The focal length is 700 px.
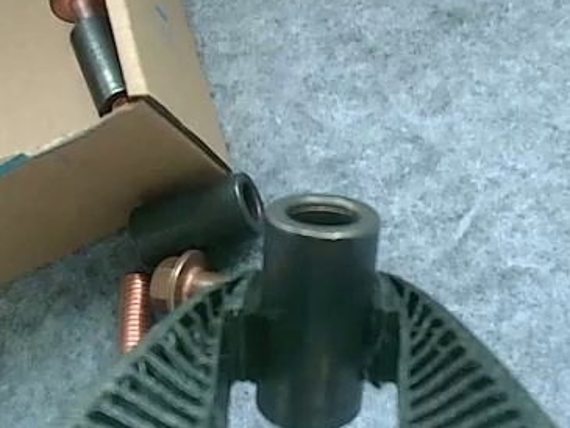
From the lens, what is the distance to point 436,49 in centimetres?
20.1

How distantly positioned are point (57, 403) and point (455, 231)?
122mm

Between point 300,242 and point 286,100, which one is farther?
point 286,100

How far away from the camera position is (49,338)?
219 mm

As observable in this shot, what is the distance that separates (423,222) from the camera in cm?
18.6

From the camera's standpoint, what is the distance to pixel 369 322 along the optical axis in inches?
4.37

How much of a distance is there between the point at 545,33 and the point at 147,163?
11.6 cm

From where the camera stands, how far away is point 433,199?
188mm

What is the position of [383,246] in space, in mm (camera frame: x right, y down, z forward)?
(26, 9, 189)

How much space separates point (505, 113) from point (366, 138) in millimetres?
40

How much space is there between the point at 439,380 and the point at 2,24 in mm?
235

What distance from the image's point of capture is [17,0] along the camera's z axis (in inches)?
10.73

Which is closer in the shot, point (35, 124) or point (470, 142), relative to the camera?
point (470, 142)

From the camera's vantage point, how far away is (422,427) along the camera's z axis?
89mm

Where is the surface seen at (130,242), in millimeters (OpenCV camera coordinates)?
(-46, 8, 220)

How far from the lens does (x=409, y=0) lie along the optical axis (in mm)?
210

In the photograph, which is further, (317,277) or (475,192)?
(475,192)

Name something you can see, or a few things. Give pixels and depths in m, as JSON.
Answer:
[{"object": "upright black sleeve", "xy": [319, 250], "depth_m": 0.102}]
